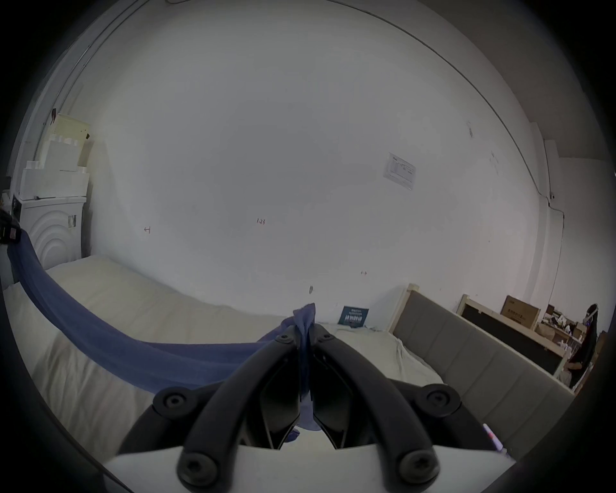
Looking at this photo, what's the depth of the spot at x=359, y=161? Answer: 876 millimeters
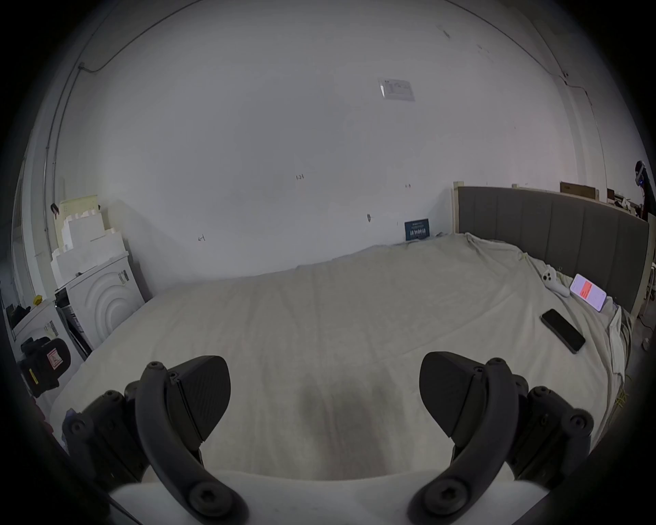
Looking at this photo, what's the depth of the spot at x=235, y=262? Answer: 1032 millimeters
